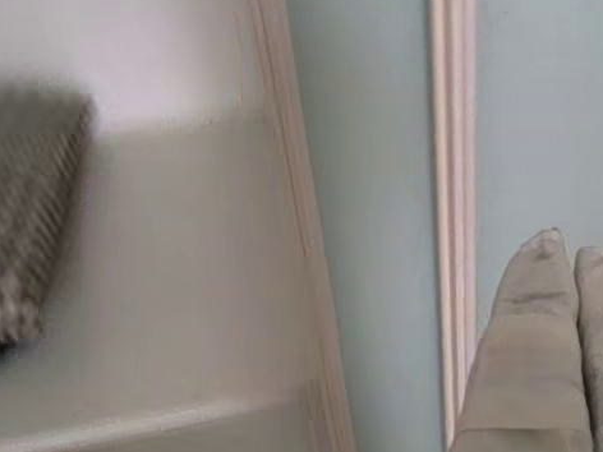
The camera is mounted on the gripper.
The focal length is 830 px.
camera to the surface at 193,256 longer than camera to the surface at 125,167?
No.

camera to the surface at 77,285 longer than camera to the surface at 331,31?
Yes.

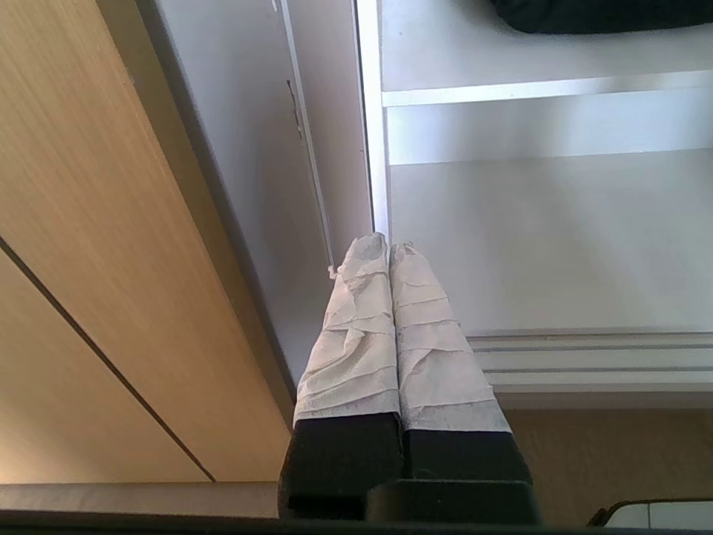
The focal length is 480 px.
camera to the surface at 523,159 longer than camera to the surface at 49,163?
Yes.

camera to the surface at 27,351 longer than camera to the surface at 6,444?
No.

